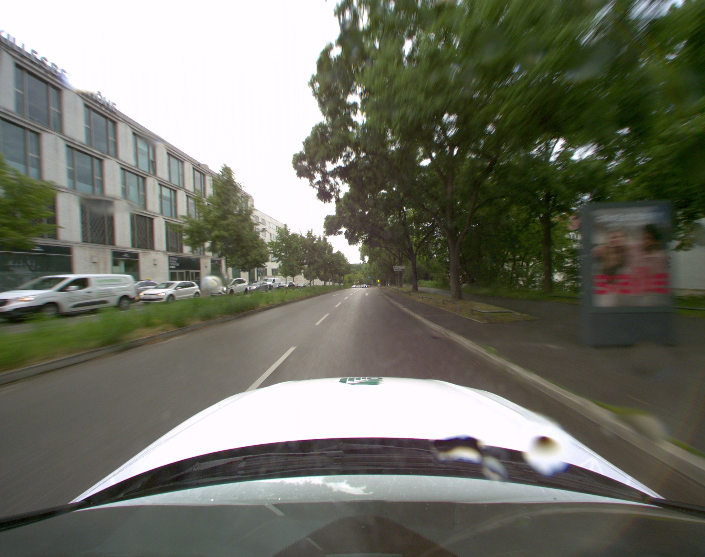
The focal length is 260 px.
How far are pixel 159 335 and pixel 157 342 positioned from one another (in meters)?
0.43

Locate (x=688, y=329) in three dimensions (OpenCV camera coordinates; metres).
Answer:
(7.02, 1.09, 5.58)

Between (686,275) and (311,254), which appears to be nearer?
(686,275)

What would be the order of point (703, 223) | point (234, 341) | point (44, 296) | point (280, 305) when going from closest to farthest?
point (234, 341) < point (44, 296) < point (280, 305) < point (703, 223)

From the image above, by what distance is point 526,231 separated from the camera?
19.1m

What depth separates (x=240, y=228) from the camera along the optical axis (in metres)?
11.5

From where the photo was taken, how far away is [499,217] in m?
16.6

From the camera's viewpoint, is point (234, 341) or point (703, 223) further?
point (703, 223)

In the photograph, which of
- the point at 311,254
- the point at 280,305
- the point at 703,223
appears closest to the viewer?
the point at 280,305

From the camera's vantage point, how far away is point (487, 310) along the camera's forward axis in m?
9.50

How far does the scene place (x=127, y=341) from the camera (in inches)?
240

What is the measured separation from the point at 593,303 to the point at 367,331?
5083 millimetres

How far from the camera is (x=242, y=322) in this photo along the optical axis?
9.94 meters

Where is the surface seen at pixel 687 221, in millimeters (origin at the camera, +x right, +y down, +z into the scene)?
(18677, -3106, 14941)

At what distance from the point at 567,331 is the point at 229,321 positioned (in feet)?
34.4

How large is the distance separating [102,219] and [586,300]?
3181cm

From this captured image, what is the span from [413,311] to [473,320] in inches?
137

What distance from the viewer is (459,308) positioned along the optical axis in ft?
33.0

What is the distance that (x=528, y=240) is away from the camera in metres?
17.2

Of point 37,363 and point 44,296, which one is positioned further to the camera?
point 44,296

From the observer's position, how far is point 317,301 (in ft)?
62.2

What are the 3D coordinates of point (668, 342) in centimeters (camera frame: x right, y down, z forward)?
(545, 112, 463)

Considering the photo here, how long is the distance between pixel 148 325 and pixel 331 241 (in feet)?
104
